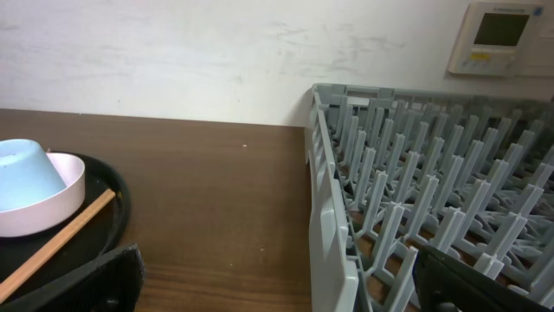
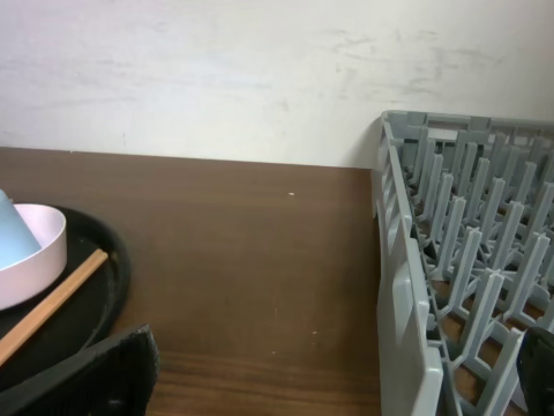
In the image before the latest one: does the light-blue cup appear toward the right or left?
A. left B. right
A
